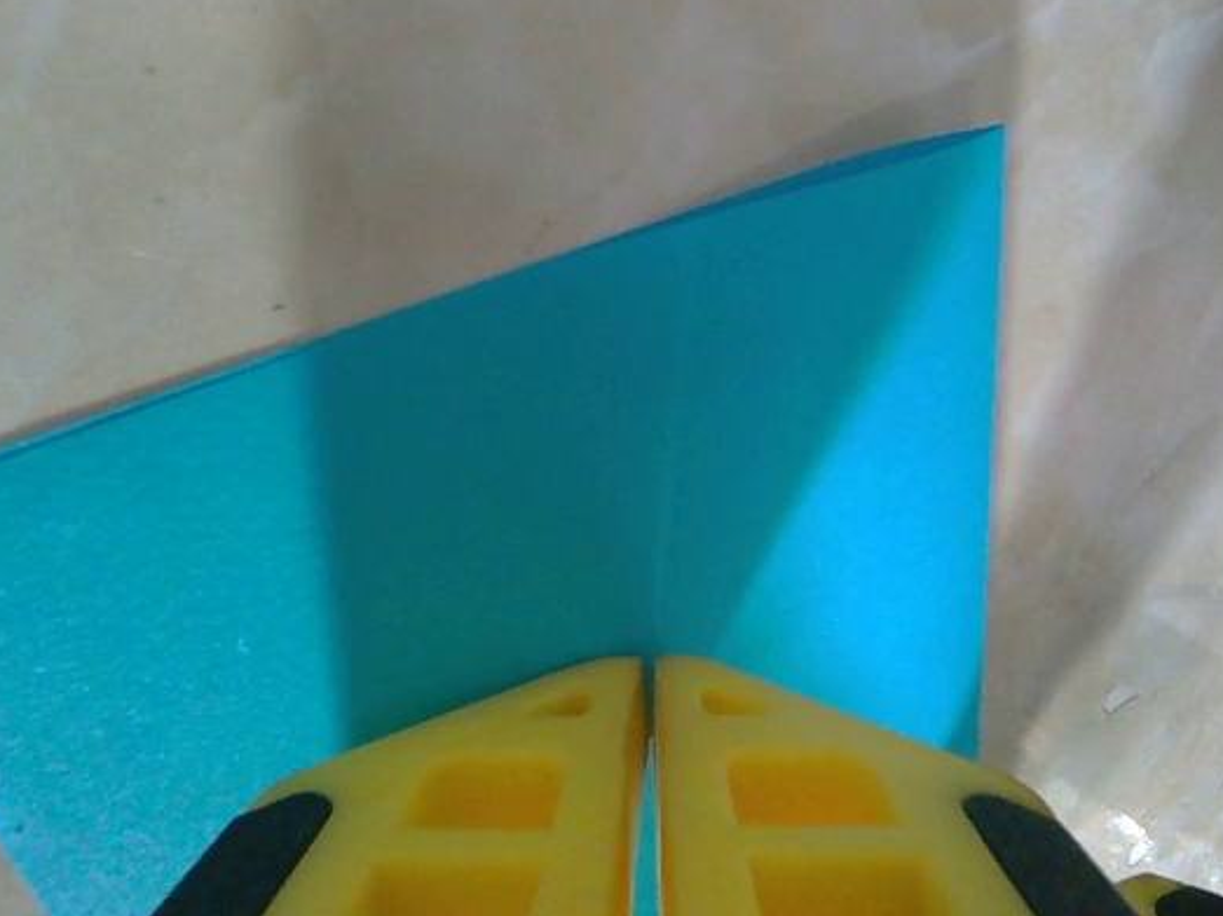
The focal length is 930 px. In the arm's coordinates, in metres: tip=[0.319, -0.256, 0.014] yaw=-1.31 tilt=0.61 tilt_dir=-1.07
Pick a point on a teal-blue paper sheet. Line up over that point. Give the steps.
Teal-blue paper sheet: at (694, 432)
Spot straight below the gripper: (640, 696)
Error right in the picture ~ 0.007 m
Error up in the picture ~ 0.028 m
Picture right, in the arm's axes = (cos(yaw), sin(yaw)) = (cos(-1.31), sin(-1.31)) = (0.258, -0.966)
Picture up, in the arm's axes = (-sin(yaw), cos(yaw)) = (0.966, 0.258)
Move = error right * picture right + error up * picture up = 0.007 * (0.258, -0.966) + 0.028 * (0.966, 0.258) = (0.029, 0.000) m
Goal = tip + move = (0.319, -0.256) + (0.029, 0.000) = (0.348, -0.256) m
Length of the move = sqrt(0.029**2 + 0.000**2) = 0.029 m
Already lined up (within 0.02 m)? 0.029 >= 0.02, so no
